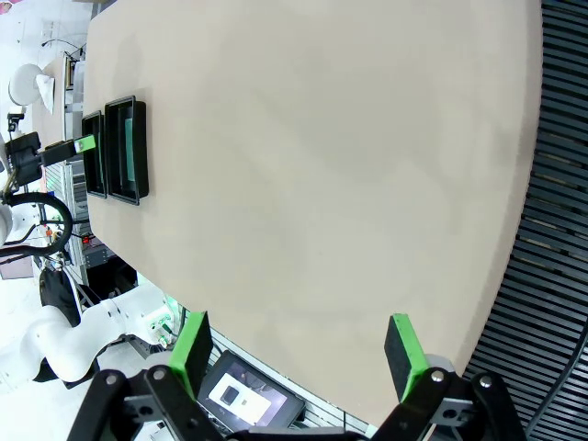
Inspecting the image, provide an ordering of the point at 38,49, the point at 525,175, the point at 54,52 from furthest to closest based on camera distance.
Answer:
1. the point at 54,52
2. the point at 38,49
3. the point at 525,175

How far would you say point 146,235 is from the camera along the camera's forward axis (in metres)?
0.59

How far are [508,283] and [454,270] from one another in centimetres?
5.4

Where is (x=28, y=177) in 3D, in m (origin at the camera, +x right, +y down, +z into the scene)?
(-0.473, -0.093, 0.444)

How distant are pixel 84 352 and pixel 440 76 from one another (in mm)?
885

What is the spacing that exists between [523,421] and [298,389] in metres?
0.50

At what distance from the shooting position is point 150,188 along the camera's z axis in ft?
1.77

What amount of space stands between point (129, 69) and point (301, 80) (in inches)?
16.00

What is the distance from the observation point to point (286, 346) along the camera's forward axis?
1.368 feet

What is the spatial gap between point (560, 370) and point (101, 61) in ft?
3.03

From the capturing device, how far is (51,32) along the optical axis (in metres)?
2.10

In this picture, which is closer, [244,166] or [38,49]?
[244,166]

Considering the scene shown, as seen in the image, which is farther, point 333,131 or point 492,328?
point 333,131

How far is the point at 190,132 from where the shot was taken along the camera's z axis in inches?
17.09

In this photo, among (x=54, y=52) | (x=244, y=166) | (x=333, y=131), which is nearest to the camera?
(x=333, y=131)

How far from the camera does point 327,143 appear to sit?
1.013 ft

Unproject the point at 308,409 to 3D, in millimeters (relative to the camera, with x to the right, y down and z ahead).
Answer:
(32, 388, 640)

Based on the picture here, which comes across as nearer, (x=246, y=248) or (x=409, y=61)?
(x=409, y=61)

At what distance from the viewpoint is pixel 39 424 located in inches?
62.38

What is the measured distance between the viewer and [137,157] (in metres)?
0.51

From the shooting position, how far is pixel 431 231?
0.27 meters

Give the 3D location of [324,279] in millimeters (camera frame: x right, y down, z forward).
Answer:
(34, 54, 351)

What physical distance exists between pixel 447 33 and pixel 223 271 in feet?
1.31
